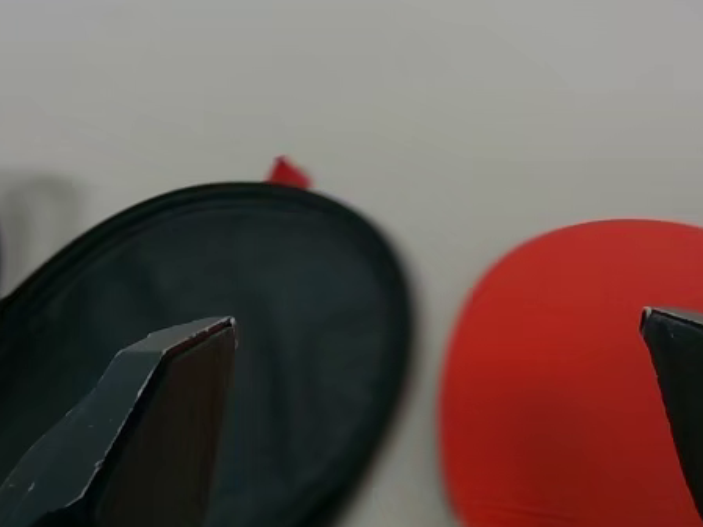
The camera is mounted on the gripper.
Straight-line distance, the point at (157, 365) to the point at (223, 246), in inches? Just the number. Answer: 7.6
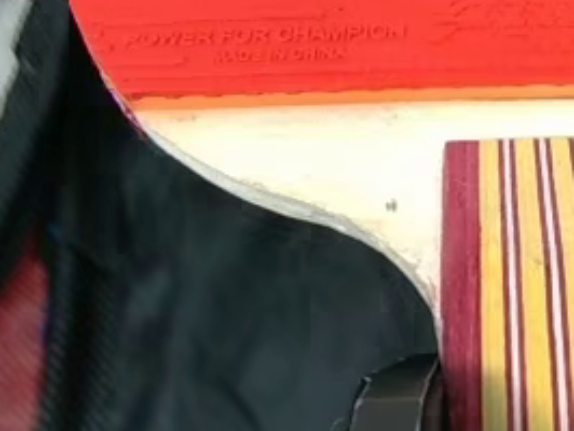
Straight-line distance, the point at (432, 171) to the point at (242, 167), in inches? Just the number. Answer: 1.0
